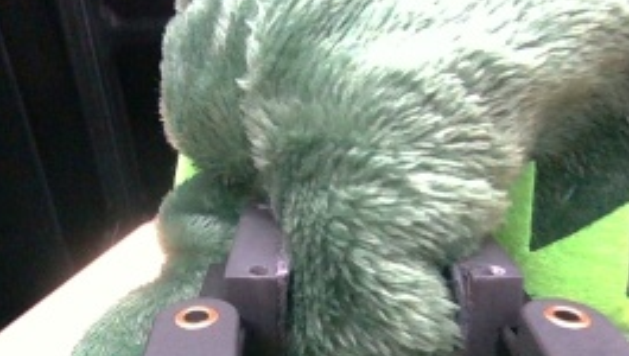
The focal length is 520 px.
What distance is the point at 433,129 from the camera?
2.93 inches

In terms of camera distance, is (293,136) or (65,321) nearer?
(293,136)

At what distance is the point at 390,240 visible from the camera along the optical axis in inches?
2.93

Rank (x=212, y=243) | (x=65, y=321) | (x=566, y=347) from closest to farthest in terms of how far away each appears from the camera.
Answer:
(x=566, y=347) → (x=212, y=243) → (x=65, y=321)

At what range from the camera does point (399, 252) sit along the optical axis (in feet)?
0.24

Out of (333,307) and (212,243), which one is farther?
(212,243)

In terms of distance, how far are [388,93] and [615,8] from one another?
34mm

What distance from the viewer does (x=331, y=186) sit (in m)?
0.08

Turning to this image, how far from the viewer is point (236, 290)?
7.5 centimetres

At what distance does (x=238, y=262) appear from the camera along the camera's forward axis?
0.258 feet

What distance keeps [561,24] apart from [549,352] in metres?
0.04

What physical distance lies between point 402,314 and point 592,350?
0.02 m

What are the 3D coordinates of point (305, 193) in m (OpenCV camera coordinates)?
(-0.002, 0.002, 0.079)

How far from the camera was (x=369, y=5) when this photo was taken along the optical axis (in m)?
0.08

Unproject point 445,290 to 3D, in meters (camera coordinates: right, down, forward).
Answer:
(0.019, 0.017, 0.076)

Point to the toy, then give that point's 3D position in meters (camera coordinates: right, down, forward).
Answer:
[376, 126], at (0.009, -0.007, 0.075)

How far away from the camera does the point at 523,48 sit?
0.243 ft

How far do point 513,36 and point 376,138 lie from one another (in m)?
0.02
